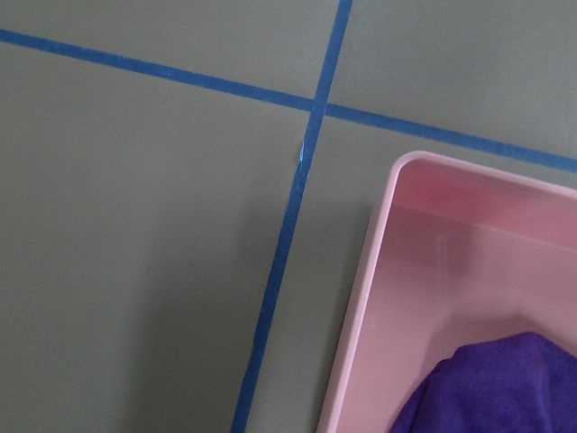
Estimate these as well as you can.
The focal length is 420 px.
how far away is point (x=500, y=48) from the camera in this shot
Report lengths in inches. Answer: 12.5 inches.
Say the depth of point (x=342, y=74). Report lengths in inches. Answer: 12.6 inches.
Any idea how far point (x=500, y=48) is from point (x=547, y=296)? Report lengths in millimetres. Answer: 187 millimetres.
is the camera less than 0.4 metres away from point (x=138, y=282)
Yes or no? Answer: Yes.
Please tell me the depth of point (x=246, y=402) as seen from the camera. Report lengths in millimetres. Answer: 297 millimetres.
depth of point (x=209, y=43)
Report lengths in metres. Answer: 0.325 metres.
